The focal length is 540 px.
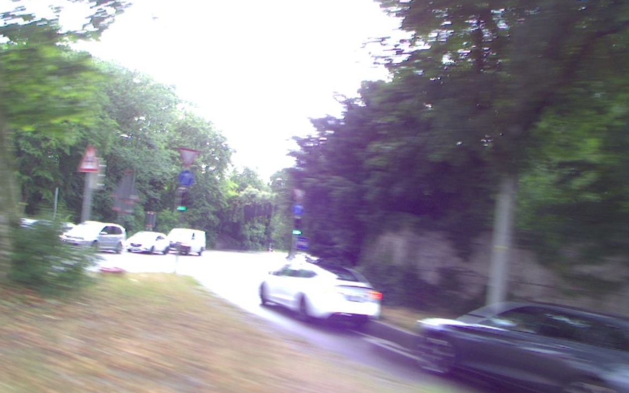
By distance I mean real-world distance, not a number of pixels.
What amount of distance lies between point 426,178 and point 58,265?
11741 millimetres

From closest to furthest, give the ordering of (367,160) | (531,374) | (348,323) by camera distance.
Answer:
(531,374)
(348,323)
(367,160)

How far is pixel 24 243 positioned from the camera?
911 cm

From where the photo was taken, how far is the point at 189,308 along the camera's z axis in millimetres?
10473

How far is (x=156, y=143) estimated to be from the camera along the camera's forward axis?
64.7 m

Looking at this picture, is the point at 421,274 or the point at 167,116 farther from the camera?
the point at 167,116

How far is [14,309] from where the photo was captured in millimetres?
7783

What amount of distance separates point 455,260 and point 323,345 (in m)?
8.73

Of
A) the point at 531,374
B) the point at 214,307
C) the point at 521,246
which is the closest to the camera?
the point at 531,374

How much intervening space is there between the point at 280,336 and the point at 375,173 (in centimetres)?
982

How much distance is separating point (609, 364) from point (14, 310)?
8009 mm

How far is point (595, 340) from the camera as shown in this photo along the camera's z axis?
6822 millimetres

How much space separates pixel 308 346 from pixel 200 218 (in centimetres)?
6154

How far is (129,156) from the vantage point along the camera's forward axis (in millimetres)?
54101

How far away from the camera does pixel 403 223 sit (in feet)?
57.6

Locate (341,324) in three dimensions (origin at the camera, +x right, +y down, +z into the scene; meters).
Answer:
(0.70, 3.17, 13.72)

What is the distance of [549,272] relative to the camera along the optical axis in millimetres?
14702

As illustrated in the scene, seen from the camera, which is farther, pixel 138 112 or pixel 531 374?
pixel 138 112

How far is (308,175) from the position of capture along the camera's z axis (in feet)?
68.7

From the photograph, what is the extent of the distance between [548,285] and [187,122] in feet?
209

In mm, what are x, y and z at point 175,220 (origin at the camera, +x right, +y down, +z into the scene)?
(-17109, 2891, 66214)

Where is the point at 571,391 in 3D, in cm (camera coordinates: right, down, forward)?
(323, 237, 672)

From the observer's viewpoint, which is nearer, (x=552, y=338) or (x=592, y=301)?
(x=552, y=338)
